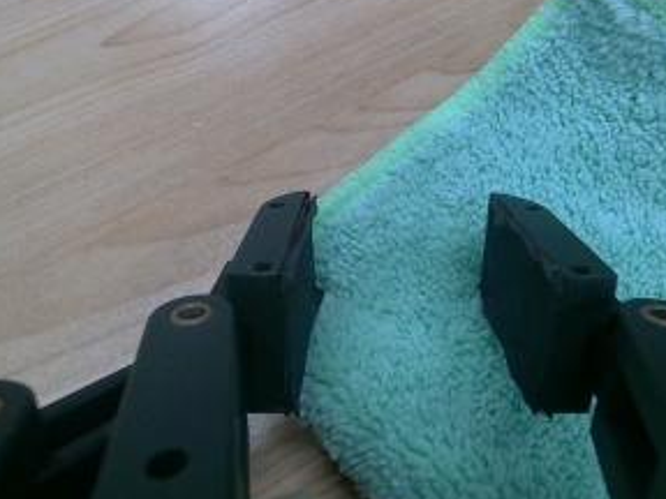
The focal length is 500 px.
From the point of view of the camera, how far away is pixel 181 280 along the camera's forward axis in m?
0.116

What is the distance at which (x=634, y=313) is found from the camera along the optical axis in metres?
0.068

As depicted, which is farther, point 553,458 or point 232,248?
point 232,248

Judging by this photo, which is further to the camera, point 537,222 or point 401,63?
point 401,63

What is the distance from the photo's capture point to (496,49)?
13.2 centimetres

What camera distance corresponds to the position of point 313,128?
0.129 metres

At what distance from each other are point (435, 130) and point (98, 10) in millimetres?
103

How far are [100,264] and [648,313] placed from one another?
0.110 m

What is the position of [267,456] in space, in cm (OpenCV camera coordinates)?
(-1.3, 4.2, 10.3)

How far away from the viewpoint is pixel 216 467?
5.2 centimetres

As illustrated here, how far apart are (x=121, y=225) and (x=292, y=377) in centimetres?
6.4

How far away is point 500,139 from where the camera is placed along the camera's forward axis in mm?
113

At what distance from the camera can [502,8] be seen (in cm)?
14.2

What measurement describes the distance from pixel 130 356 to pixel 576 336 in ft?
0.291

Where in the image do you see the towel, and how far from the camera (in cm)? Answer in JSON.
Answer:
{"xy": [627, 174], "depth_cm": 11.2}

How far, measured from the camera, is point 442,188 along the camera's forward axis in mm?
107

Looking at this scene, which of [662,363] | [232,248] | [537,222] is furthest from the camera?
[232,248]

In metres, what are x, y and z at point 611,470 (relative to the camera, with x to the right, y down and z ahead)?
(0.039, 0.031, 0.068)
